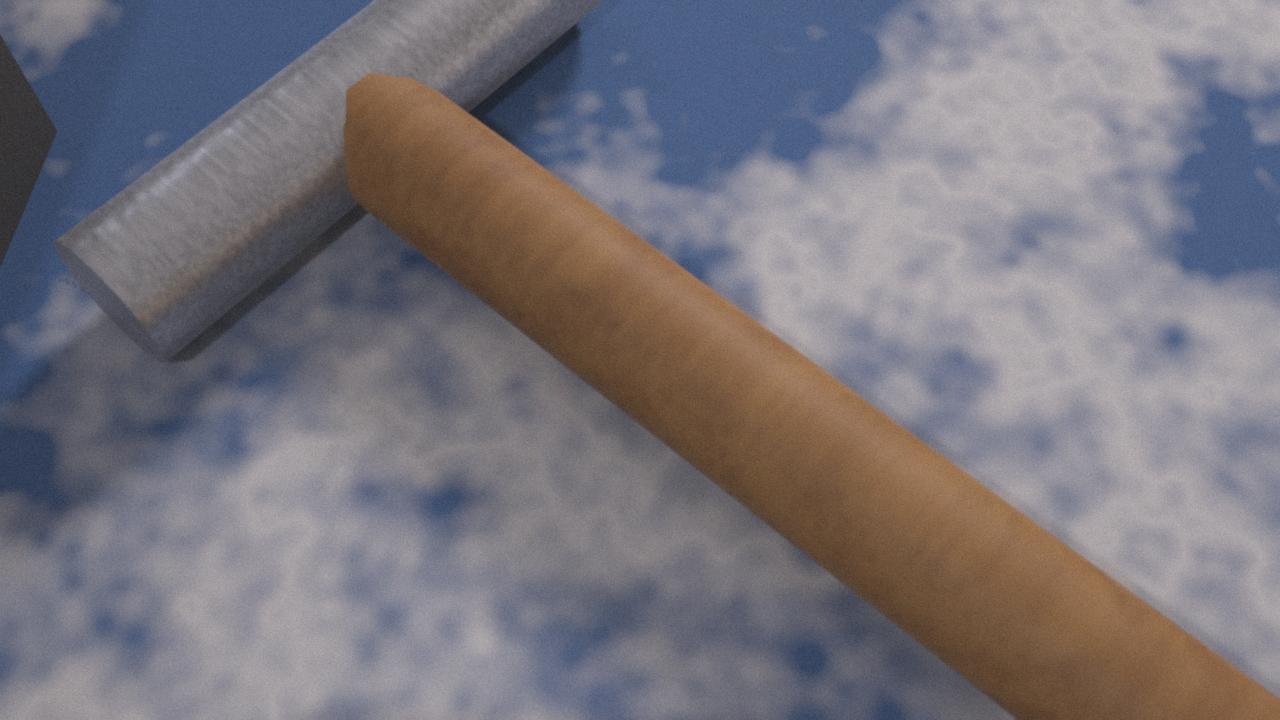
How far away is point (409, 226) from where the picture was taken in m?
0.230

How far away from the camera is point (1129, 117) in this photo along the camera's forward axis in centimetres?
26.2

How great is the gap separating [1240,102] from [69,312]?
22.6 cm

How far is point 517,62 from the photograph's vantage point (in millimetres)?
255

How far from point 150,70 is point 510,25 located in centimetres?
7.7

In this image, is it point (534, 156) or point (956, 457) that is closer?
point (956, 457)

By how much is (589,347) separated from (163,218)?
73 millimetres

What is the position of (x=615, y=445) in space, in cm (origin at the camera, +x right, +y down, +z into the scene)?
(-0.4, 1.4, 22.7)

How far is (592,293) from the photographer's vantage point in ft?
0.700

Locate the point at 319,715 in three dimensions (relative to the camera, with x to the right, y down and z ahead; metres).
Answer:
(-0.049, 0.054, 0.205)

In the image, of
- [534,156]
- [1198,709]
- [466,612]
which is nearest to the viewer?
[1198,709]

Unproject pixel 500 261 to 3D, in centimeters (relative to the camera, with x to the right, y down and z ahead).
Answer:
(-2.3, -1.6, 22.0)

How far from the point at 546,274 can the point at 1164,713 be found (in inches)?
4.38

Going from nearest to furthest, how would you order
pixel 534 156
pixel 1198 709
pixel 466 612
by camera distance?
1. pixel 1198 709
2. pixel 466 612
3. pixel 534 156

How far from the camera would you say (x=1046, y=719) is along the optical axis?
188mm

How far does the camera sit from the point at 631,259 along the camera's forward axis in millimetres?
216

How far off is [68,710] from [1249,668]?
0.182m

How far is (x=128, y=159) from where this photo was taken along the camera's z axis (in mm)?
258

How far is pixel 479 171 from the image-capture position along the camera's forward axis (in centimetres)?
22.4

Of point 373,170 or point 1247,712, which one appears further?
point 373,170

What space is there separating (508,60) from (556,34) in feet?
0.047

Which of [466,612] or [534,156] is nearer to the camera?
[466,612]

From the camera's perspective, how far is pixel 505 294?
0.221 meters
